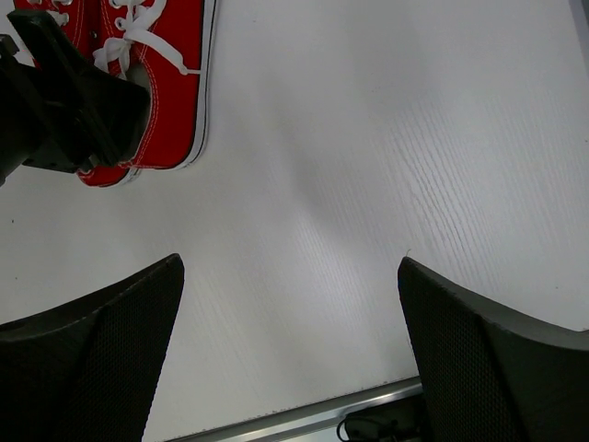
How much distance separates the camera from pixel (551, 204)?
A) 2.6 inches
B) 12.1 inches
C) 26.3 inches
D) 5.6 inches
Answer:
B
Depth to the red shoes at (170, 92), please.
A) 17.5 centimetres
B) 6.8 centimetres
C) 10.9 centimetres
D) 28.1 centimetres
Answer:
D
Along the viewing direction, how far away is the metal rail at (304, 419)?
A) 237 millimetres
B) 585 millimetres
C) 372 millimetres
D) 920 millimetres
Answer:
C
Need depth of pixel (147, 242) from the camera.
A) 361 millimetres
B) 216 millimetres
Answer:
A
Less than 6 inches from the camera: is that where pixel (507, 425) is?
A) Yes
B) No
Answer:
A
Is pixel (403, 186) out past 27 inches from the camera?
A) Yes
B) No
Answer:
B
